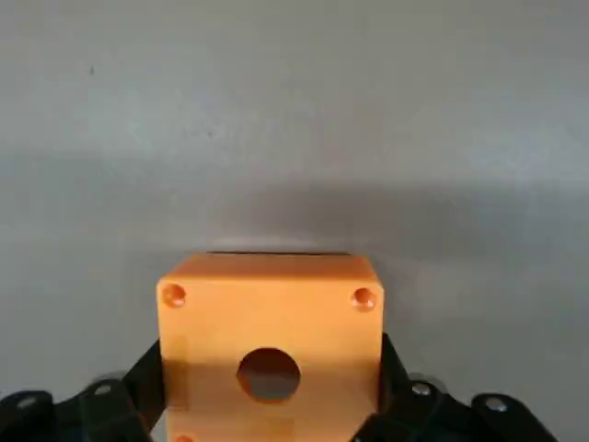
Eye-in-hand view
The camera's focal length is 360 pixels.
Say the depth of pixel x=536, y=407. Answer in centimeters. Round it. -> Pixel x=536, y=407 appears at a camera distance of 16 centimeters.
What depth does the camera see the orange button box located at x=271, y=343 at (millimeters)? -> From the viewpoint of this photo, the orange button box located at x=271, y=343 is 119 millimeters away.
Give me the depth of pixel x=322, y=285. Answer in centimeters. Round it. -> Pixel x=322, y=285 has a depth from the camera of 12 centimeters.
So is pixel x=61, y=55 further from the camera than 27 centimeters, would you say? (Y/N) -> N
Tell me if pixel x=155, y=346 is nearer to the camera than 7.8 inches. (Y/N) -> Y
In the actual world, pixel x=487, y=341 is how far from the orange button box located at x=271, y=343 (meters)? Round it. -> The 3D distance between pixel x=487, y=341 and the orange button box located at x=271, y=343 comes to 0.10 meters.
